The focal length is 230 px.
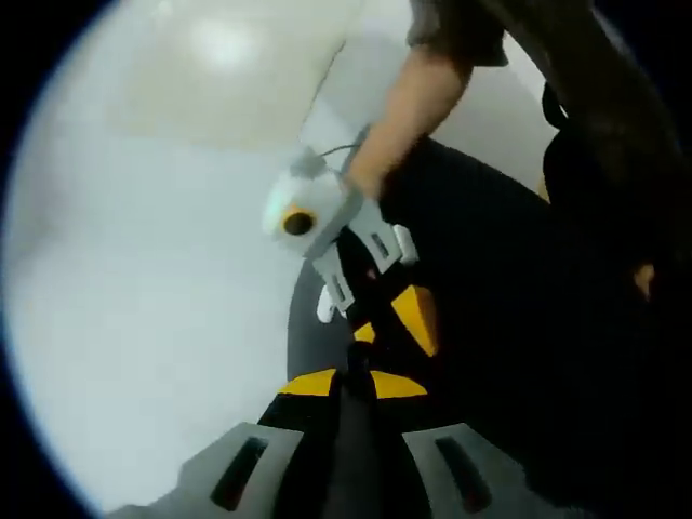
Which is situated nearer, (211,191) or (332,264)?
(332,264)

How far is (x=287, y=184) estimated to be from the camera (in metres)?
0.173

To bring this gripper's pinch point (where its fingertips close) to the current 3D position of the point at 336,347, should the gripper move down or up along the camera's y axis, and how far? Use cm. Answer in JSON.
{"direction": "down", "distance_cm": 6.6}

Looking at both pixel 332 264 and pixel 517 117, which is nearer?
pixel 332 264

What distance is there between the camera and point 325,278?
22.1 centimetres

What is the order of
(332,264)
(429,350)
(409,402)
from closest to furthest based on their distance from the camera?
(409,402), (429,350), (332,264)

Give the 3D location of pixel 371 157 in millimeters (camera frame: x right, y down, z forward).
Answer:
(19, -127, 245)

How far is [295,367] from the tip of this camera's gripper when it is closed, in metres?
0.493

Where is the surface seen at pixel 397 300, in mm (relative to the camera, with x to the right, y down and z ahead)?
(31, 24, 161)

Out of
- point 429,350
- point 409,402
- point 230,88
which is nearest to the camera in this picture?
point 409,402

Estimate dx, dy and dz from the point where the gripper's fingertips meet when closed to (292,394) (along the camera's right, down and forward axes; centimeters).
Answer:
(-2.3, 0.1, -4.4)

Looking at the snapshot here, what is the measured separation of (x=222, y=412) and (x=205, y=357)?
0.590 ft

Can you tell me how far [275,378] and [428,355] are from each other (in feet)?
2.089

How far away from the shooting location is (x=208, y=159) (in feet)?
1.638

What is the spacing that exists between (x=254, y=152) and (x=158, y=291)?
1.937 feet

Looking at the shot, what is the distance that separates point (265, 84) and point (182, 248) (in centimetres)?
58.9

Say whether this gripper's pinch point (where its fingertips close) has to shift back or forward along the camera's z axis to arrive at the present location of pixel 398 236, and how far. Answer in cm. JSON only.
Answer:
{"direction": "forward", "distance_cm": 4.4}

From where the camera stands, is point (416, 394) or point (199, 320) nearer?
point (416, 394)

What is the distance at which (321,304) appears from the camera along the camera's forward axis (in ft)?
1.203

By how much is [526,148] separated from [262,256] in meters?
1.052

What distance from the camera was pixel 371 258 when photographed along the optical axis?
0.189m

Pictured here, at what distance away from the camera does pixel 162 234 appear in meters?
0.579

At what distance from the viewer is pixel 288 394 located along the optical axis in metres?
0.080

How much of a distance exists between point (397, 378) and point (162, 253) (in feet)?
2.941

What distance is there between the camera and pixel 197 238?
628mm

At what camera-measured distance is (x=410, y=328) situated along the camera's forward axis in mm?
153

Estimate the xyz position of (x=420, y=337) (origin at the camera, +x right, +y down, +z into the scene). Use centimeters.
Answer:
(4.5, 4.9, 14.8)
